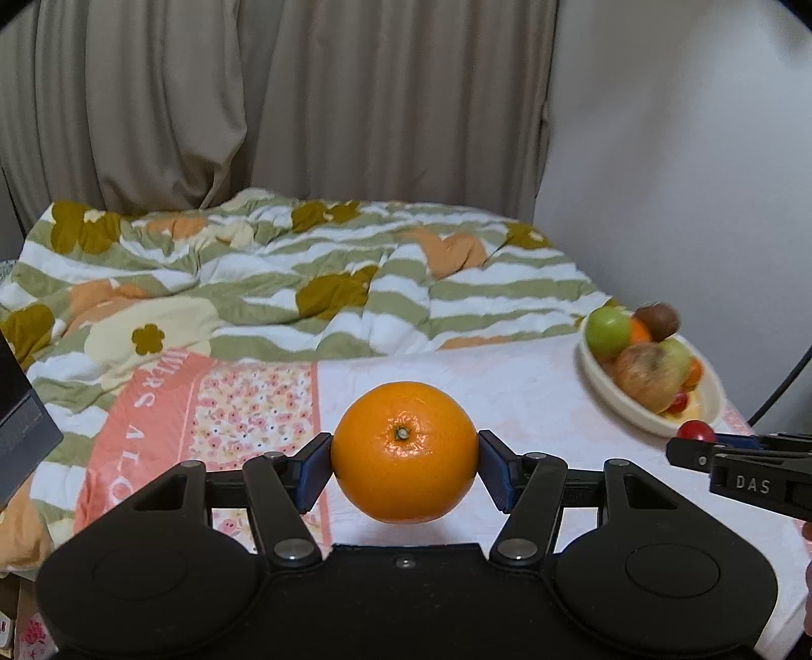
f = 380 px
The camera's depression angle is 36 degrees.
